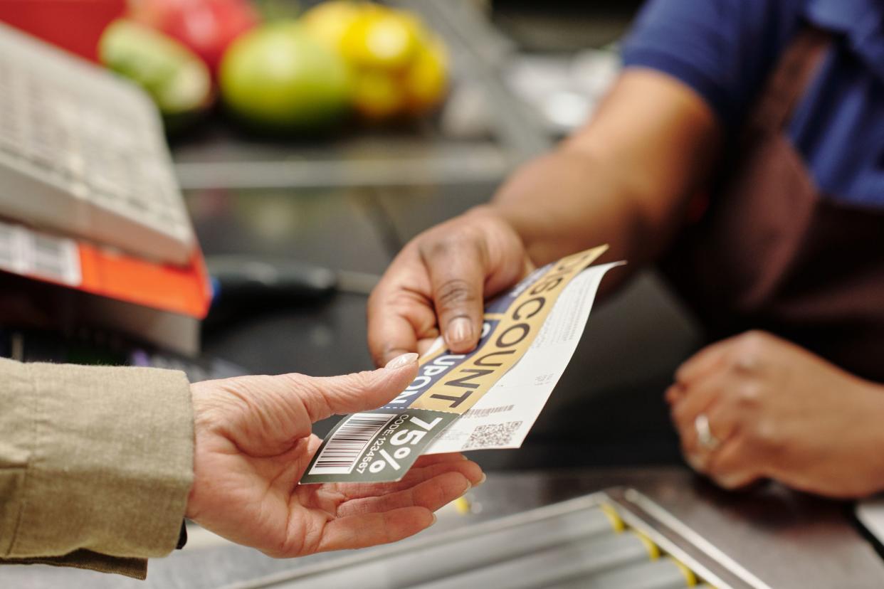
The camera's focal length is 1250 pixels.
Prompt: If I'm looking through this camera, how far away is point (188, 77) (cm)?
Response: Around 102.8 cm.

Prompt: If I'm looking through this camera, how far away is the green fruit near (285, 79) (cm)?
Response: Around 102.3 cm.

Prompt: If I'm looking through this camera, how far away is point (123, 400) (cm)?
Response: Around 49.1 cm.

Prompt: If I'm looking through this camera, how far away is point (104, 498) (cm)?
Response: Around 48.3 cm.

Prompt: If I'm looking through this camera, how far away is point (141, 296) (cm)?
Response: Around 64.3 cm.

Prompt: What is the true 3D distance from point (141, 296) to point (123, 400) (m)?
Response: It comes to 0.161 m.

